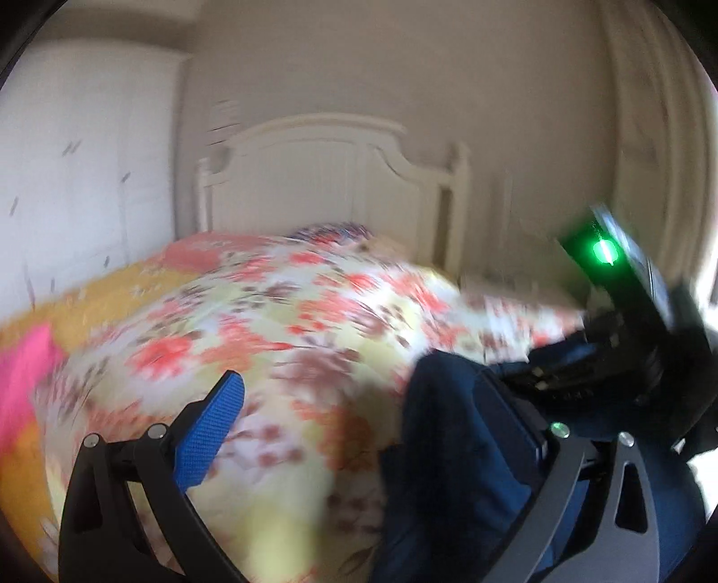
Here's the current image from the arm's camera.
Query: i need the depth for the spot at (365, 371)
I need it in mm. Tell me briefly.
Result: Somewhere near 274 mm.
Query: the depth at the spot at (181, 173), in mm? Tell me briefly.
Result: Its depth is about 1548 mm.
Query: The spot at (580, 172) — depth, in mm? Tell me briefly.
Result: Depth: 842 mm.
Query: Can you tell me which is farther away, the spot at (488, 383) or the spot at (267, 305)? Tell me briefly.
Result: It's the spot at (267, 305).
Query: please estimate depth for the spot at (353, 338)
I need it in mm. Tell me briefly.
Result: Looks like 308 mm.
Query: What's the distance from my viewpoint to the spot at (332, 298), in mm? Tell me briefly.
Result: It's 366 mm away.
